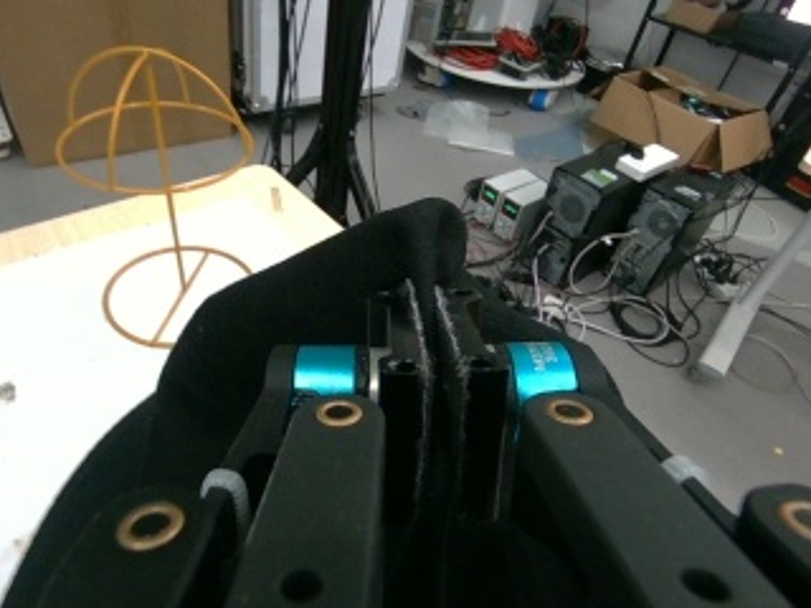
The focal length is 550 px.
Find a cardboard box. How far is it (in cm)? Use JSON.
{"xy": [639, 112], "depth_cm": 236.0}
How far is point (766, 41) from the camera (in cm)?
231.5
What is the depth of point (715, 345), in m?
1.511
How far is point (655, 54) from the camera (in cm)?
291.7
